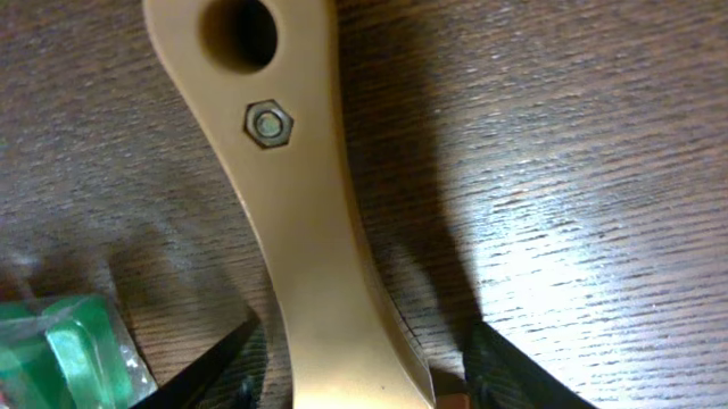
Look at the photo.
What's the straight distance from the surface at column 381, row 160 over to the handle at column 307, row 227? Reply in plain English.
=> Just about 2.2 cm.
